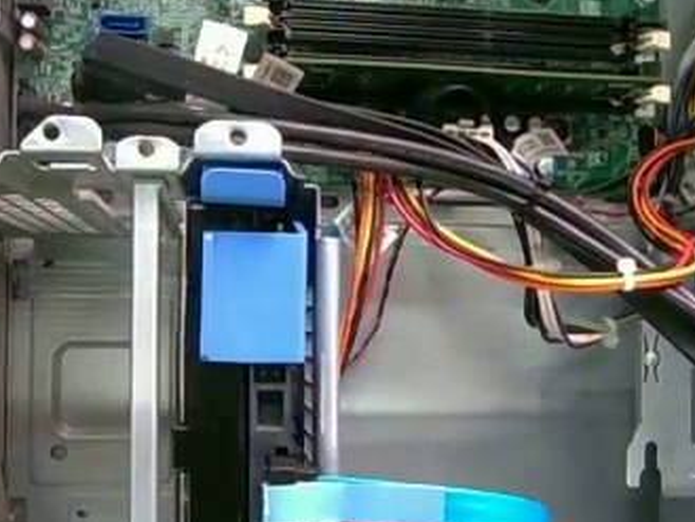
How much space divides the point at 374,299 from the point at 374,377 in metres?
0.031

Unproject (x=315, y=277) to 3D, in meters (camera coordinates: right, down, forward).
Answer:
(-0.007, 0.004, 0.181)

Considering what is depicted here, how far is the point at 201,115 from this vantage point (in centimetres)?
24.1

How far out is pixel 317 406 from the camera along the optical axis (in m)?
0.178

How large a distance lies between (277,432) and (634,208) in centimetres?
17.7

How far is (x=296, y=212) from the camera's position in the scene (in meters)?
0.181

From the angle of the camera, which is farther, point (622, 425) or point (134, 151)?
point (622, 425)

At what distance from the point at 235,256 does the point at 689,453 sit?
0.194 metres

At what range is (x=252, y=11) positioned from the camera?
29.6 cm

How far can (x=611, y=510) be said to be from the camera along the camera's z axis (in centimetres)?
33.8

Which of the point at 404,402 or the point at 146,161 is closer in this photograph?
the point at 146,161

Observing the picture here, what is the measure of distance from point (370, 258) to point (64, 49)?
140 millimetres

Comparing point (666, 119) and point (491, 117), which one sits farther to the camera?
point (666, 119)

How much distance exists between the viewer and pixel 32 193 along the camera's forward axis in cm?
20.4

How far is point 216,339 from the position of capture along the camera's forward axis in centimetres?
16.5

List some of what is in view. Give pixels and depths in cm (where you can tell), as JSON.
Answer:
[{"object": "carrier", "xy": [250, 267], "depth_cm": 16.7}, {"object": "disk", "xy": [229, 512], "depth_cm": 16.8}, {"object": "light-blue data cable", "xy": [402, 512]}]

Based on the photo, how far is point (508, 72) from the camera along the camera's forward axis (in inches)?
11.39

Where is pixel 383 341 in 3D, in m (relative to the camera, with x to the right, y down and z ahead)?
(0.014, 0.032, 0.331)
